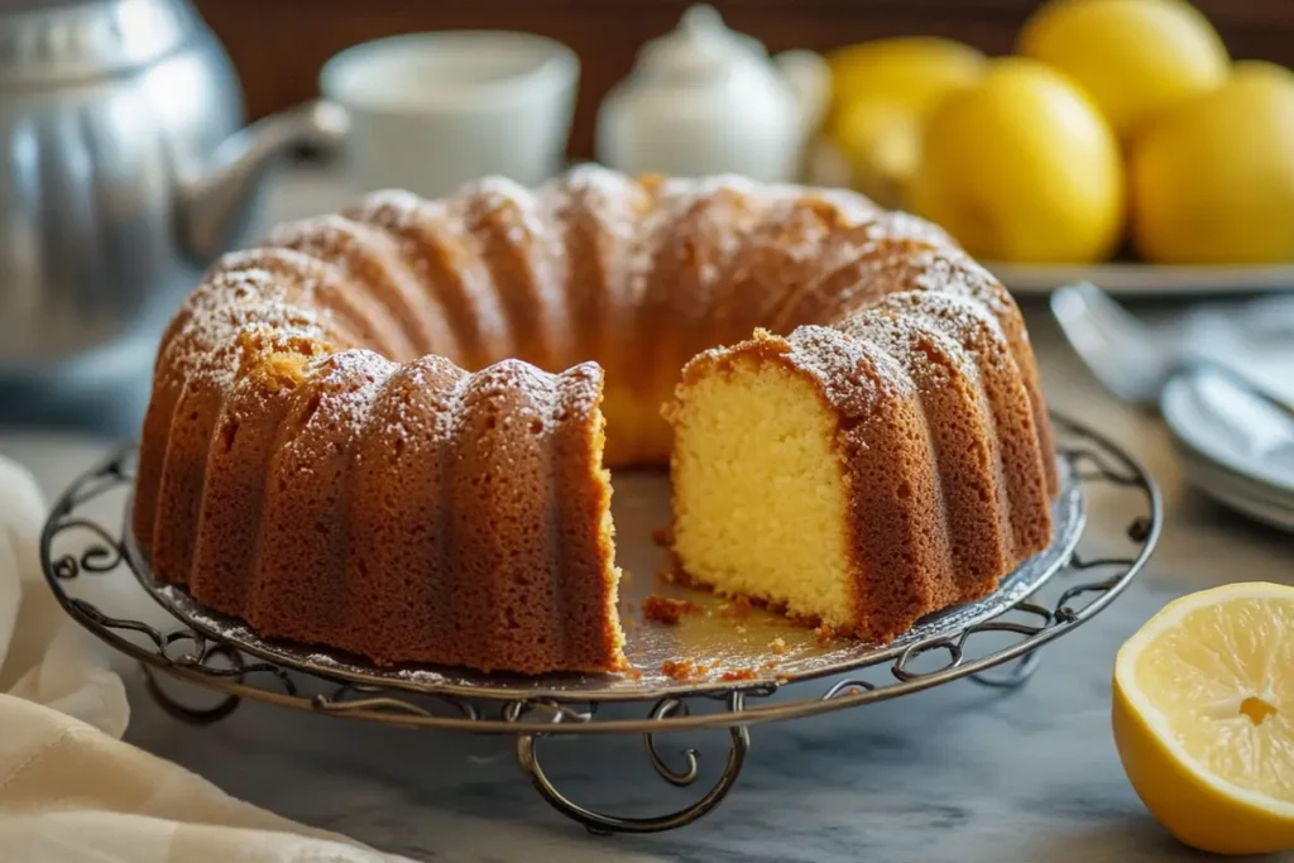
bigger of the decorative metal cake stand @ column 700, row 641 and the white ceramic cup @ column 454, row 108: The decorative metal cake stand.
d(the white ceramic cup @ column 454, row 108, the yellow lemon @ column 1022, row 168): 8.5 inches.
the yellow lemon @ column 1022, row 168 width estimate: 2.7 inches.
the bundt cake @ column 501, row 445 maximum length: 9.2 inches.
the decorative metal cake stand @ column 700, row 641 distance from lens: 22.7 inches.
